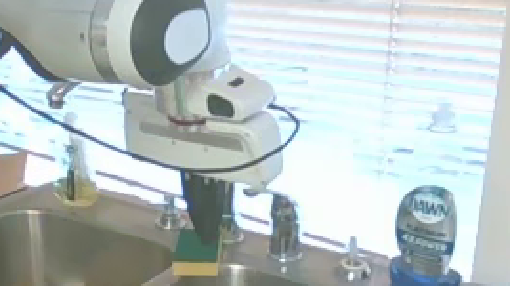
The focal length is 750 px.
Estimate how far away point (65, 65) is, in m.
0.706
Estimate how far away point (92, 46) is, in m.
0.673
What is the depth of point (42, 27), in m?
0.697
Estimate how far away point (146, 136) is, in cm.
85.7
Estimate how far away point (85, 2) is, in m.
0.678
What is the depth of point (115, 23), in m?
0.654
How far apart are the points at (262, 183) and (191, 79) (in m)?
0.129
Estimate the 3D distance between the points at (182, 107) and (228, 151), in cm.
6.7
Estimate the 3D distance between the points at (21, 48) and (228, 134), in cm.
22.0
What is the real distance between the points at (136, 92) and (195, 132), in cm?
9.7
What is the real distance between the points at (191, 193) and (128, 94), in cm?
13.5
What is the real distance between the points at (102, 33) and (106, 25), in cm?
0.8
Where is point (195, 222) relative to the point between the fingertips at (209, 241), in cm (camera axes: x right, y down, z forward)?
-1.6, -2.2, -1.8
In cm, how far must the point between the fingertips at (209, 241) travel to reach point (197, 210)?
4.7
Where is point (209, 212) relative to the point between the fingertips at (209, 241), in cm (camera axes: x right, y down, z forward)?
0.0, -3.2, -3.9
